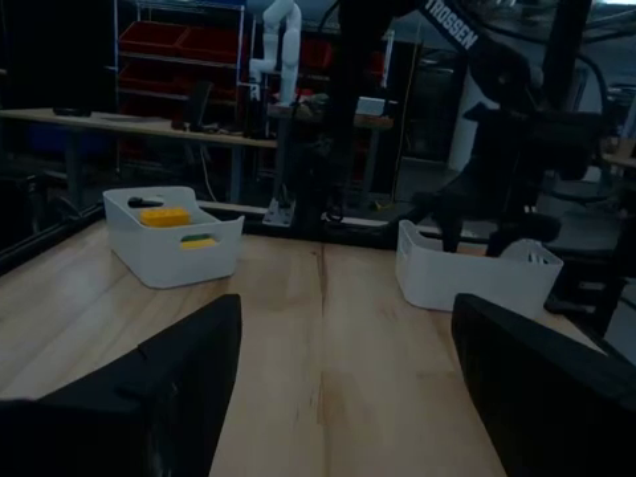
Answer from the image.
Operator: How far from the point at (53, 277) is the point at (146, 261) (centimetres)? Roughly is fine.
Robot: 12
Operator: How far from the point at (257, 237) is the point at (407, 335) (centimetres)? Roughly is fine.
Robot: 34
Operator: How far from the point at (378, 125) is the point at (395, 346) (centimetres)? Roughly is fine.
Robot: 246
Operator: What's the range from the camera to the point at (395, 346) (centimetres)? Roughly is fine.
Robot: 46
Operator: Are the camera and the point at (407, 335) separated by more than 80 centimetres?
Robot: no
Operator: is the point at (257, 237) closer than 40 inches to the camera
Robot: yes
